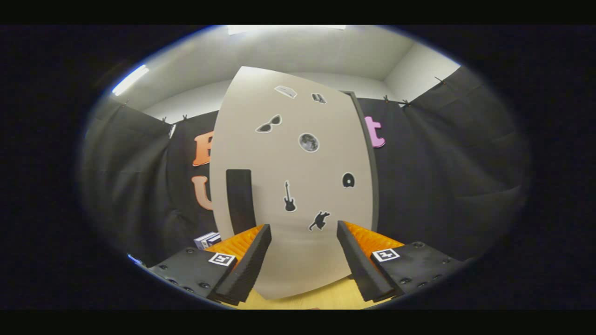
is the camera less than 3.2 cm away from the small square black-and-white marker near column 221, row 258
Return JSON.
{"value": false}
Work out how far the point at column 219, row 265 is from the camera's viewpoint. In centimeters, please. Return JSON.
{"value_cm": 6}
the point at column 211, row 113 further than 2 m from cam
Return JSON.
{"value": false}
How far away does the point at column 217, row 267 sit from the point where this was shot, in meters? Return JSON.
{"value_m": 0.06}
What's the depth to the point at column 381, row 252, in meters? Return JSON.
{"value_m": 0.07}
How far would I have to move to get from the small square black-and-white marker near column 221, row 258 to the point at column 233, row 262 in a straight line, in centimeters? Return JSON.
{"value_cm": 1}
